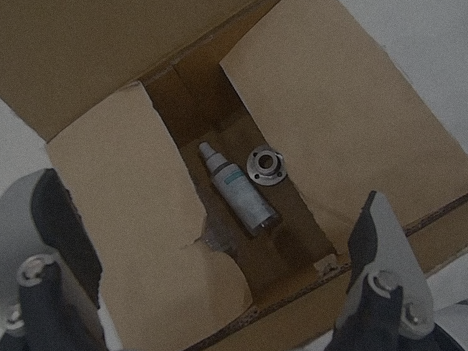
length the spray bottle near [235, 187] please ~142 millimeters
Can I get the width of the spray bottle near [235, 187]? ~40 millimeters
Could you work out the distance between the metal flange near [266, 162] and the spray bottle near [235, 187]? ~57 millimeters
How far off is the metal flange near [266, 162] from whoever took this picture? ~392 millimeters
